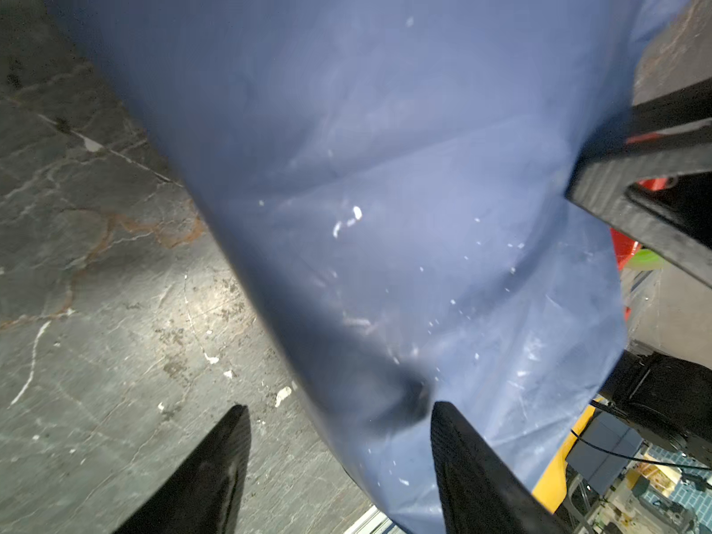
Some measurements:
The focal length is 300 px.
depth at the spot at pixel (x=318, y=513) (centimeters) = 23.8
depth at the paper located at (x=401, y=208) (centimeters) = 6.3
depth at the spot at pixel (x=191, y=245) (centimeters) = 11.5
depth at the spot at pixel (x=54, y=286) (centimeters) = 9.6
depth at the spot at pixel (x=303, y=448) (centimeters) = 19.8
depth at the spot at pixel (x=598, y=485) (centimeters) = 71.5
